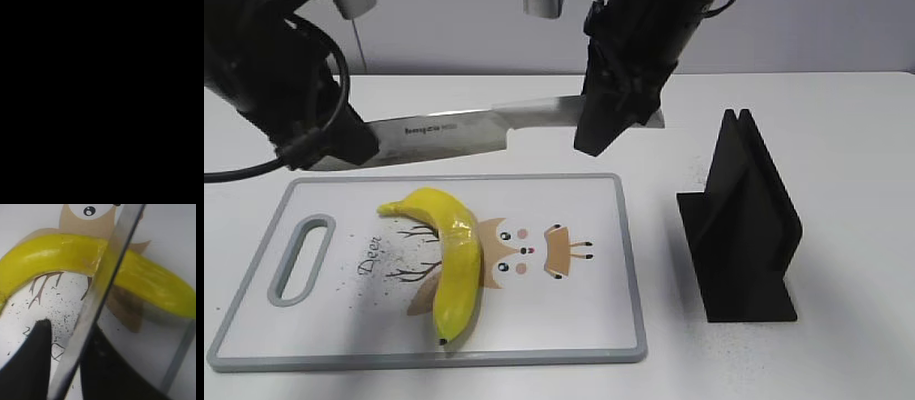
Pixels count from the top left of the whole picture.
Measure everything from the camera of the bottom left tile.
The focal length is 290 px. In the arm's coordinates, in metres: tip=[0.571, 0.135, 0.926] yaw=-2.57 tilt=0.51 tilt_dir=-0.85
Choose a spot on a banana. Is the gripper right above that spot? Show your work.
Banana: at (48, 260)
Going straight down, the gripper lands at: (77, 324)
Error right in the picture ≈ -0.024 m
Error up in the picture ≈ 0.055 m
Picture right, in the arm's axes = (cos(yaw), sin(yaw)) = (cos(-2.57), sin(-2.57)) = (-0.841, -0.541)
Picture up, in the arm's axes = (-sin(yaw), cos(yaw)) = (0.541, -0.841)
Move = error right · picture right + error up · picture up = -0.024 · (-0.841, -0.541) + 0.055 · (0.541, -0.841) = (0.050, -0.033) m
Target = tip + move = (0.571, 0.135) + (0.050, -0.033) = (0.621, 0.102) m
Distance to move = √(0.050² + (-0.033)²) = 0.060 m
Lined up (within 0.02 m)? 0.060 ≥ 0.02, so no
